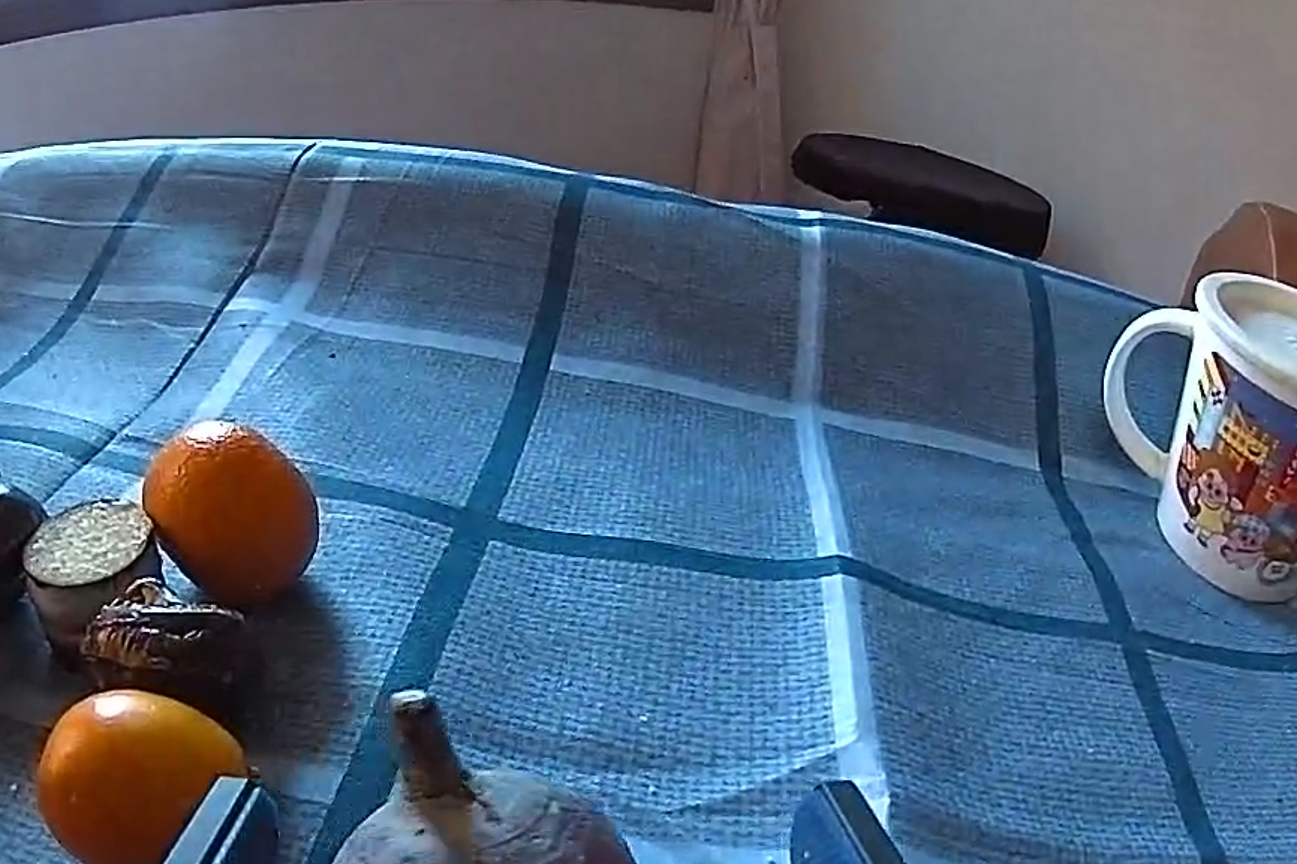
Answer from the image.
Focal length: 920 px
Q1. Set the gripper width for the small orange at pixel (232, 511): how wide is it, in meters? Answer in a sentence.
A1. To fit around the small orange at pixel (232, 511), the fingers should spread 0.047 meters.

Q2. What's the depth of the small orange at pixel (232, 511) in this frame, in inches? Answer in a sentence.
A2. In this image, the depth of the small orange at pixel (232, 511) is roughly 8.3 inches.

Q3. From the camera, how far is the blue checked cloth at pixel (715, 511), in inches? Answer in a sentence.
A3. The z-distance from the camera to the blue checked cloth at pixel (715, 511) is 10.9 inches.

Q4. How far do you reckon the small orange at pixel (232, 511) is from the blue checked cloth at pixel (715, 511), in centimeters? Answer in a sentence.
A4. The small orange at pixel (232, 511) and the blue checked cloth at pixel (715, 511) sit about 14.4 centimeters from each other.

